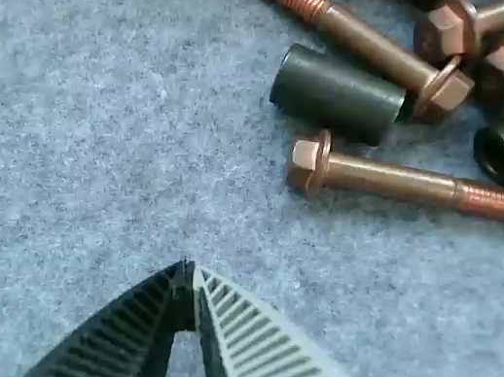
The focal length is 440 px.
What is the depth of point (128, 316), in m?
0.107
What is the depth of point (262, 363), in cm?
9.0
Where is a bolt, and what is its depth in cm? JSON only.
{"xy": [385, 179], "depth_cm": 14.1}
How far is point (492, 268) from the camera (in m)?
0.142
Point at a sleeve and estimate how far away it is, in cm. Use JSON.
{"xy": [337, 93], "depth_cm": 14.0}
